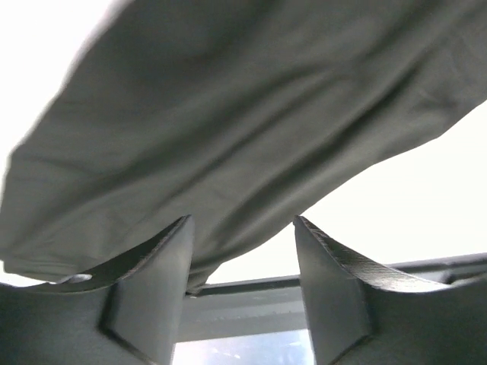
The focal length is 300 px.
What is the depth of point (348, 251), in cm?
9.6
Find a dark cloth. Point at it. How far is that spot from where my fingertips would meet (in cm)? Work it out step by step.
Where the fingertips would meet: at (241, 221), depth ≈ 14.9 cm
Dark cloth: at (229, 114), depth ≈ 17.0 cm
Ahead = object depth - fingertip depth = 17.0 - 14.9 = 2.1 cm
Right of the fingertips ≈ -0.7 cm
Down from the fingertips ≈ -5.9 cm
Distance = sqrt(ahead^2 + right^2 + down^2) = sqrt(2.1^2 + (-0.7)^2 + (-5.9)^2) = 6.3 cm
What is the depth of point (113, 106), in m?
0.167
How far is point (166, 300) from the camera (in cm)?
10.2
